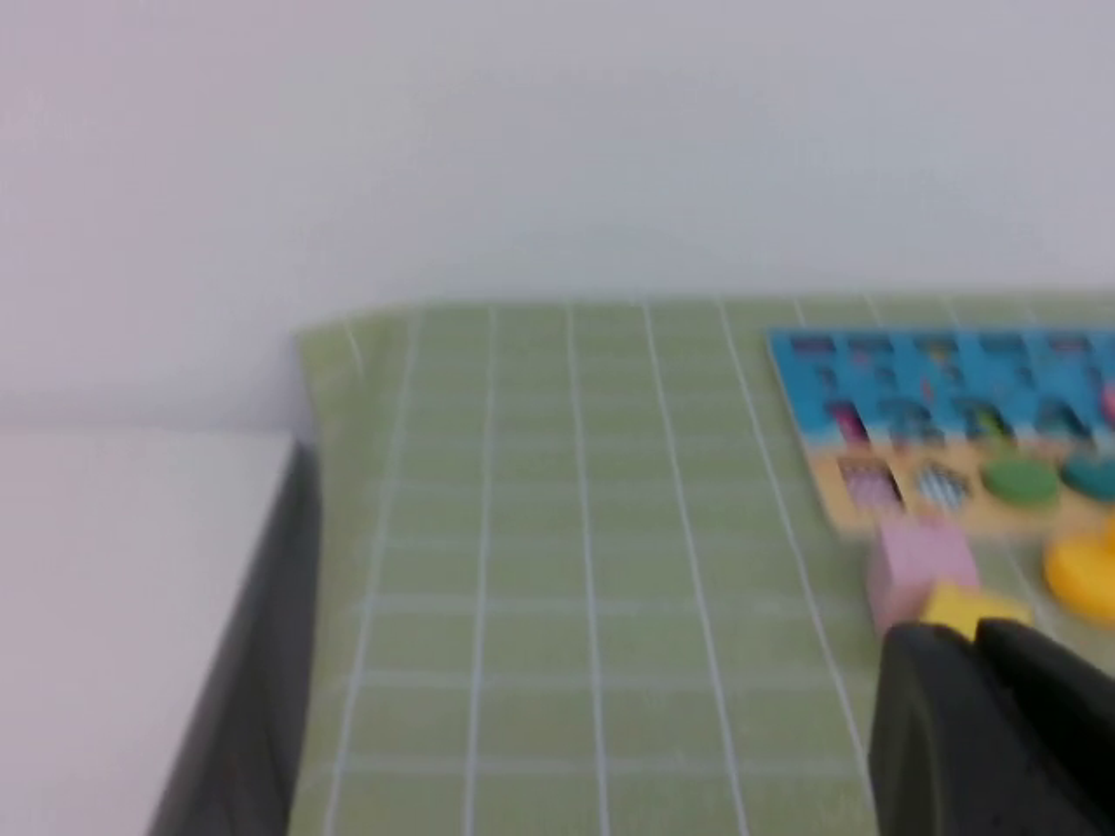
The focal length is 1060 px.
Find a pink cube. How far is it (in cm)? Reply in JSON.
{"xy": [919, 552], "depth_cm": 42.7}
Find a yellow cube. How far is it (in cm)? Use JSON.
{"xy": [959, 608], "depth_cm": 40.2}
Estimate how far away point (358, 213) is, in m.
0.653
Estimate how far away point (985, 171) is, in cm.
65.9
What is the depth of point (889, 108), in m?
0.635
